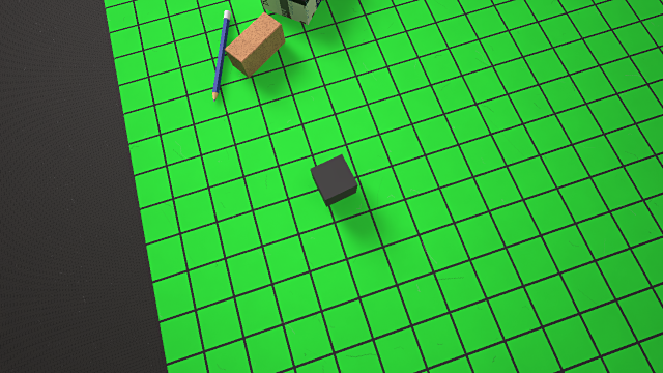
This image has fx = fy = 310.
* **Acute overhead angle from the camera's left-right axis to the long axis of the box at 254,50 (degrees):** 50
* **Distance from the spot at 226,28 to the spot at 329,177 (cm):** 23.4
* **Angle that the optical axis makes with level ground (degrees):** 76
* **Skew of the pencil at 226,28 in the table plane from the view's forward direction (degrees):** 7
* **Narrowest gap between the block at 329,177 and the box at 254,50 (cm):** 14.4
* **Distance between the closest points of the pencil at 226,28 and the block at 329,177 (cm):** 14.4
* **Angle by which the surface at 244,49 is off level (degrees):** 1
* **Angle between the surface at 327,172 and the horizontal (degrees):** 0
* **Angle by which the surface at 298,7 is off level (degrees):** 90
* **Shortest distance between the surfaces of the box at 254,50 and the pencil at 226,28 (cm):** 1.0
